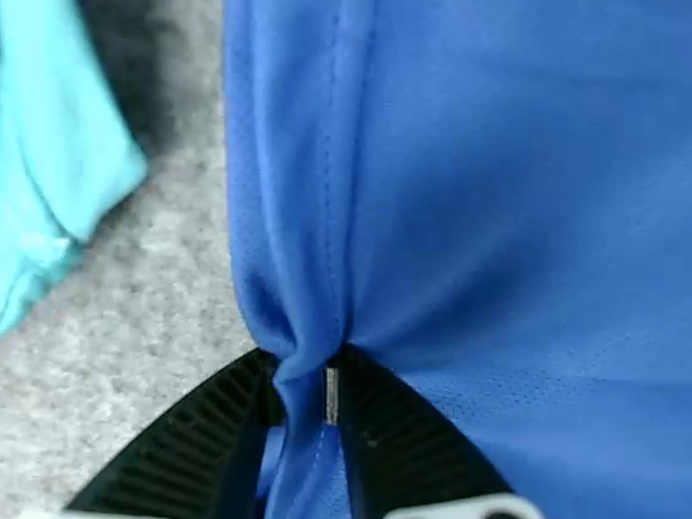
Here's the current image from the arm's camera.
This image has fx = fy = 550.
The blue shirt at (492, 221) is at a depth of 95 millimetres.
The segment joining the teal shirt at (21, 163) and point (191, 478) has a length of 52 millimetres.
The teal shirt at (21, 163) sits 72 millimetres from the camera.
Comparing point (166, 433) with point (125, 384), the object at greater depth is point (125, 384).
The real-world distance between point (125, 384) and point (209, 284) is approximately 33 millimetres.
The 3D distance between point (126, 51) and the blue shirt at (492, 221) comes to 63 millimetres.
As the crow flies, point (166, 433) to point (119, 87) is 57 millimetres.
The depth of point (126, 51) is 79 millimetres.
